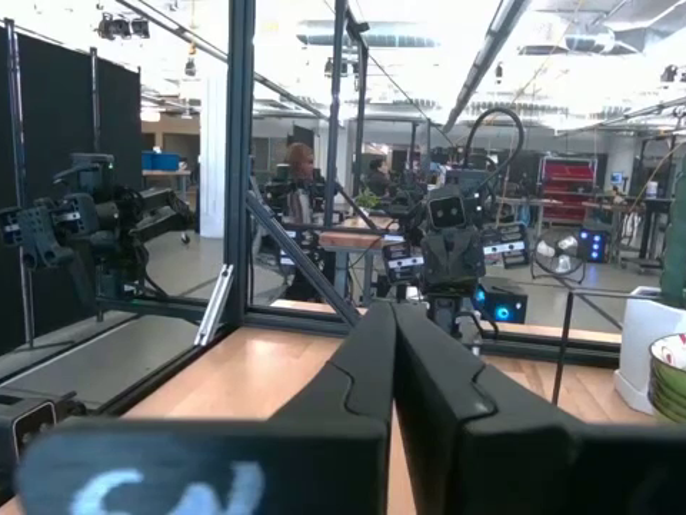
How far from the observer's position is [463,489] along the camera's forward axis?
0.062 meters

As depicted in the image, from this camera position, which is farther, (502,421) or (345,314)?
(345,314)

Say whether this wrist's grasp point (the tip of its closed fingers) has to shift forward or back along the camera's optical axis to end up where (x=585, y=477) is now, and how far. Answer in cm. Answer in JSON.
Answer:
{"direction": "back", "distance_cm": 7.2}

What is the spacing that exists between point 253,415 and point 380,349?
550 millimetres

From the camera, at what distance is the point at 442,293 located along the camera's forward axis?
0.748m

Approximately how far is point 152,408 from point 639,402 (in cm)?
64.3

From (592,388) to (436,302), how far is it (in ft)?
0.855

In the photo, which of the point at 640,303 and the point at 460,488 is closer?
the point at 460,488

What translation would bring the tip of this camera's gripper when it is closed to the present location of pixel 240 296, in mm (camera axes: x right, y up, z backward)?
(-219, -61, -851)

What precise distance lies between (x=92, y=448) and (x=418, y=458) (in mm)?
63

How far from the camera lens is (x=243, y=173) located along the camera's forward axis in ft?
3.023

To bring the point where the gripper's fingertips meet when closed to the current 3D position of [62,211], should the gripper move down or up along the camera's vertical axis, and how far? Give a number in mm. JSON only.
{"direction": "up", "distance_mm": 99}

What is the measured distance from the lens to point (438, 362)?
0.078 meters

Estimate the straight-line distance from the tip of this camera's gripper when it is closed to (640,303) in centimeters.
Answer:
63.7

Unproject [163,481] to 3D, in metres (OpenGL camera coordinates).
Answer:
(-0.014, -0.018, -0.037)

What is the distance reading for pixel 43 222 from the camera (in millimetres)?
789

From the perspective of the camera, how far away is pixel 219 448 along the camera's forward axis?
0.036m

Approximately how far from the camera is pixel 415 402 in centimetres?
8.6

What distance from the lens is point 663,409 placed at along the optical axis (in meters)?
0.383

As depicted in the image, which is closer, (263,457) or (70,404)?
(263,457)

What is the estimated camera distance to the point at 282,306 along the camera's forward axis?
0.991m

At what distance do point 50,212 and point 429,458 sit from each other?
0.893m

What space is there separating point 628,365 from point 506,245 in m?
0.249

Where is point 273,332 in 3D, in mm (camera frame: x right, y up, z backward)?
(-135, -146, -915)

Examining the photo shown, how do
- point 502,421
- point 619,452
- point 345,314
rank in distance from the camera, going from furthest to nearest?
1. point 345,314
2. point 502,421
3. point 619,452

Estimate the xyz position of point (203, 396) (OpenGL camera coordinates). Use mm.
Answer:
(-188, -188, -632)

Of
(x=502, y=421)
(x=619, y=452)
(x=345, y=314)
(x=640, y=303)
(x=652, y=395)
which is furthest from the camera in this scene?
(x=345, y=314)
